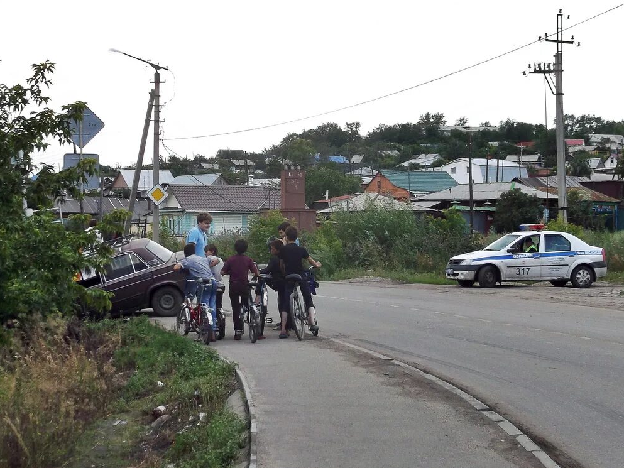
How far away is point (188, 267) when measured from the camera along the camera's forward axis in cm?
1382

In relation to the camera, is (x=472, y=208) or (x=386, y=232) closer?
(x=386, y=232)

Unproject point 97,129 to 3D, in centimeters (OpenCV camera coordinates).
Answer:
(-396, -193, 1543)

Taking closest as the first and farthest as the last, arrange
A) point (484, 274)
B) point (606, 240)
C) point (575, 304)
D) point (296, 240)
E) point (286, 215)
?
point (296, 240)
point (575, 304)
point (484, 274)
point (606, 240)
point (286, 215)

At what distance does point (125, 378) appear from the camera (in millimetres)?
12006

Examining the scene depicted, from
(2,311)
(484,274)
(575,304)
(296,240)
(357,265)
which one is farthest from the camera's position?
(357,265)

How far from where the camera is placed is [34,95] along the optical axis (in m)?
6.40

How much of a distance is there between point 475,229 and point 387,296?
3393 centimetres

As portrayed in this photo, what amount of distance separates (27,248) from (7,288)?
32 cm

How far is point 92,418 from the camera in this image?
1013 centimetres

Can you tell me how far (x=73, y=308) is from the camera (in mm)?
7584

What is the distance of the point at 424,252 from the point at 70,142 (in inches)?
1075

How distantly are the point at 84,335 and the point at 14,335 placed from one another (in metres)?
7.36

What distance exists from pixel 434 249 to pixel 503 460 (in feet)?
88.1

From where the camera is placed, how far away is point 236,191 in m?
62.2

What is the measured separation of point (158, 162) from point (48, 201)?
23070 millimetres

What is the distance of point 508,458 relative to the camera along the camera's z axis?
21.1 ft

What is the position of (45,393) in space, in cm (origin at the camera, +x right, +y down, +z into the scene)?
(-327, 196, 1028)

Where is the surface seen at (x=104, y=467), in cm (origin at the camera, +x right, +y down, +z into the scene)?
(-211, 237, 850)

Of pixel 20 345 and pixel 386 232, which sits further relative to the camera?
pixel 386 232

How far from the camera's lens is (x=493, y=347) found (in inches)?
494

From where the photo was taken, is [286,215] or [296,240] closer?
[296,240]

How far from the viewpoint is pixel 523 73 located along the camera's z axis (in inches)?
1543
